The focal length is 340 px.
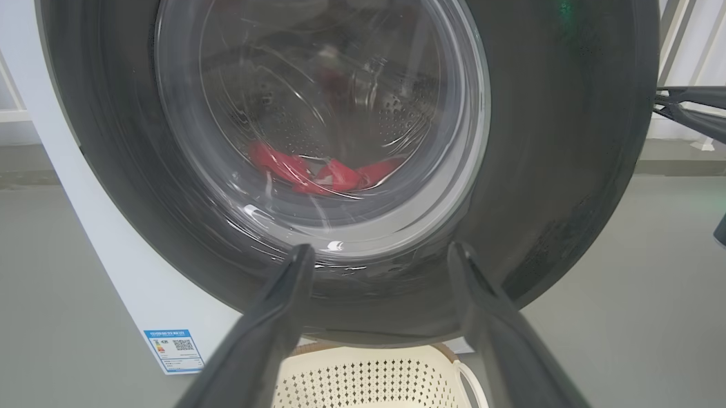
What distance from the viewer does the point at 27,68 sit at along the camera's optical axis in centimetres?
33.8

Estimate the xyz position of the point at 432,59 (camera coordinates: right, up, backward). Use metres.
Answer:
(0.077, 0.159, -0.376)

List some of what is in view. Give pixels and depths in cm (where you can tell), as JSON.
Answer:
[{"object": "basket", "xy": [381, 399], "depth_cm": 53.6}, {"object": "door", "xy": [560, 129]}, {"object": "glass", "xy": [326, 174]}]

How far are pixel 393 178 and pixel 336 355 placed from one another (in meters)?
0.27

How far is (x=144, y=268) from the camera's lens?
45.9 centimetres

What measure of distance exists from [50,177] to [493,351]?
166.4cm

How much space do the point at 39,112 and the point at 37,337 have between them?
60.3 cm

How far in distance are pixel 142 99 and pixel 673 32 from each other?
1.77 m

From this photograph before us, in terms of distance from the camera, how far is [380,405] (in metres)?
0.54

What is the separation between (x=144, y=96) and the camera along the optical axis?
35.2 centimetres

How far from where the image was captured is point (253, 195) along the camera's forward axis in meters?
0.43

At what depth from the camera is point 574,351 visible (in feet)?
2.04

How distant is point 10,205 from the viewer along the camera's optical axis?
1181mm

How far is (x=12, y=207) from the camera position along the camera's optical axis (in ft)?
3.82

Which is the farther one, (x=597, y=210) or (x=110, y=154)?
(x=110, y=154)

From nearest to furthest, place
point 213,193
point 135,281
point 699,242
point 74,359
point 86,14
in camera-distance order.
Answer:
point 86,14 < point 213,193 < point 135,281 < point 74,359 < point 699,242

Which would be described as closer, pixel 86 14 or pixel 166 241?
pixel 86 14

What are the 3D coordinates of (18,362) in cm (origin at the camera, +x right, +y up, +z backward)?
(-67.1, -30.6, -63.6)
